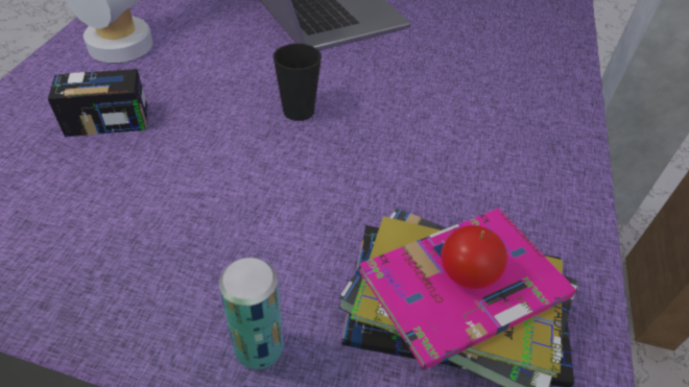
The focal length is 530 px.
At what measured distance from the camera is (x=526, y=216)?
2.393 feet

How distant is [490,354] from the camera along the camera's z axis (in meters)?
0.538

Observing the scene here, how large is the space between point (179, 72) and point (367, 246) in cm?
50.2

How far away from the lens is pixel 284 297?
622 mm

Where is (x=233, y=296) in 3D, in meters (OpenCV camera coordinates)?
(-0.098, 0.092, 0.465)

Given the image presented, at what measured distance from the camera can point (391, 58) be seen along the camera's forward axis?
3.247 feet

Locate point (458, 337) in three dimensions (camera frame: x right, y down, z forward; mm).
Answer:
(114, 145, 530)

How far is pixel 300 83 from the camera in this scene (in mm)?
793

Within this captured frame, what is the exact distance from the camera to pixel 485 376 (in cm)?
54.7

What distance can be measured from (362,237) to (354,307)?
0.469 ft

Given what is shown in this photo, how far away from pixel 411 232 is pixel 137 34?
0.635 m

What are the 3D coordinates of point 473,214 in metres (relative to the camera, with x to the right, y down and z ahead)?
(0.175, 0.029, 0.728)

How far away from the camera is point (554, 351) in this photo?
1.768ft

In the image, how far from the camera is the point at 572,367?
1.844 feet

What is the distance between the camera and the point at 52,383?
51.1cm
